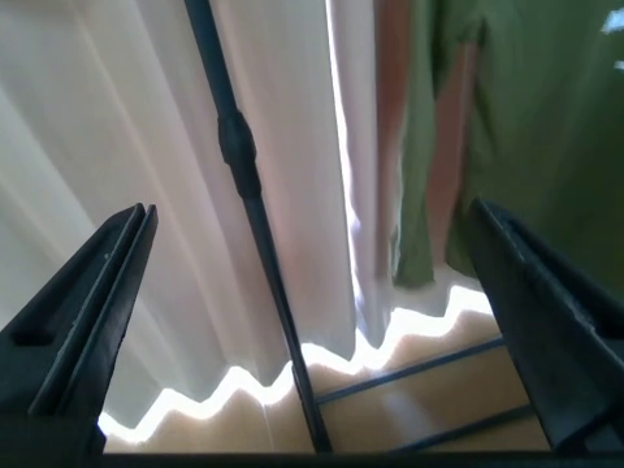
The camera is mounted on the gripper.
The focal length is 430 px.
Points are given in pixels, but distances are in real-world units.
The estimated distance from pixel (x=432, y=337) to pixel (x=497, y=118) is 74.2 centimeters.
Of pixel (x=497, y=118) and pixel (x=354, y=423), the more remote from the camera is pixel (x=354, y=423).
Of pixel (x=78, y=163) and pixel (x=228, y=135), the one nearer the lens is pixel (x=228, y=135).
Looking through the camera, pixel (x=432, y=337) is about 112.7 centimeters away.
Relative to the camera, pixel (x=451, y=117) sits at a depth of 52.2 centimeters.
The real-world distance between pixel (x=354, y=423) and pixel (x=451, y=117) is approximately 76.3 centimeters.
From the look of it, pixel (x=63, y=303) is 10.8 centimeters from the camera.
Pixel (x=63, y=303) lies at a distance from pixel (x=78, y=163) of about 51.4 centimeters.
